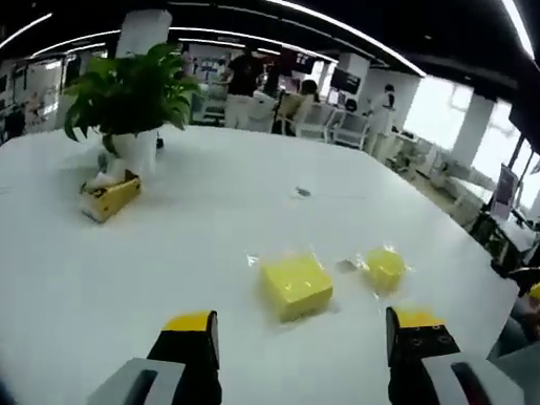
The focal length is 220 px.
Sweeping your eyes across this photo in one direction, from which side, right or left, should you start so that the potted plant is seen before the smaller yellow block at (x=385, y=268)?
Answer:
Left.
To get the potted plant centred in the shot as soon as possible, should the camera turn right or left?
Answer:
Left.
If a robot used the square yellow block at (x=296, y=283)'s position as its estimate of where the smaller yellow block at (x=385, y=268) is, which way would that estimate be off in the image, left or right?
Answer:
Left.
